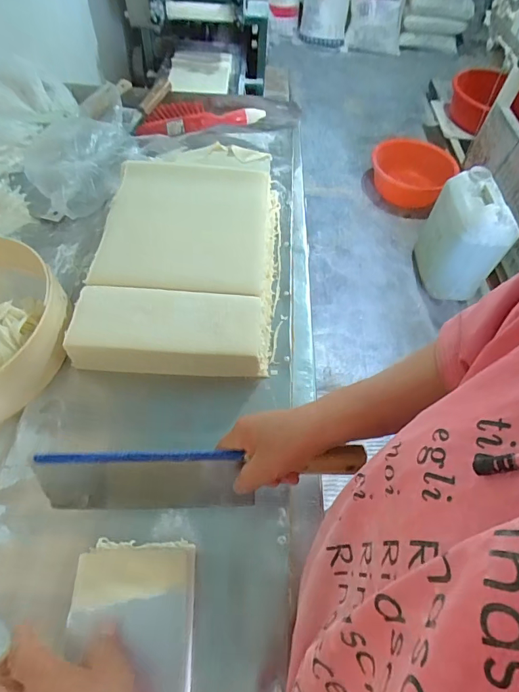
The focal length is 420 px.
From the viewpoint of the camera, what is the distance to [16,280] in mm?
624

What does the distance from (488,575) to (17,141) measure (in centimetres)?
101.0

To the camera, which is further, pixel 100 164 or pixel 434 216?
pixel 434 216

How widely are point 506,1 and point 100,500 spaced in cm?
245.6

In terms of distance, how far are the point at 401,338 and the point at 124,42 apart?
1722 millimetres

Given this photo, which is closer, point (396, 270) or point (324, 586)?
point (324, 586)

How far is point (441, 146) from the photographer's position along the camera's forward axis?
2.024m

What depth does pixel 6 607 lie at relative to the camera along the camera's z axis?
1.370ft

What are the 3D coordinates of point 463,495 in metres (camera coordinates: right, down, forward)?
(0.099, 0.073, 0.203)

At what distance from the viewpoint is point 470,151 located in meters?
1.931

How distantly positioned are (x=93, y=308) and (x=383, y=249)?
4.906 ft

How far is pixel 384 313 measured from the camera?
1.636m

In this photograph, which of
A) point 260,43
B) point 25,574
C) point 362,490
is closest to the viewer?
point 362,490

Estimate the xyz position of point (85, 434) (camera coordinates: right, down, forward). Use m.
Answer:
(-0.216, 0.111, 0.518)

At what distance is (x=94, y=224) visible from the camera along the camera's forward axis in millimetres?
749

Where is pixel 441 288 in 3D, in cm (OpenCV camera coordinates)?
(69.2, -21.9, 158.7)

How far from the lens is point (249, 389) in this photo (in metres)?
0.575

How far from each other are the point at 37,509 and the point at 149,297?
0.291 meters

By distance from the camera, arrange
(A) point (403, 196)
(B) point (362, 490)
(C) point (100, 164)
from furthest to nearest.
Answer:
(A) point (403, 196) > (C) point (100, 164) > (B) point (362, 490)

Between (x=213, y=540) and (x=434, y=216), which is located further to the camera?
(x=434, y=216)

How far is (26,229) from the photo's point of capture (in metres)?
0.741

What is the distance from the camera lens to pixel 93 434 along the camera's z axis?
0.521 m

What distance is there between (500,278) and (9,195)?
1.597 meters
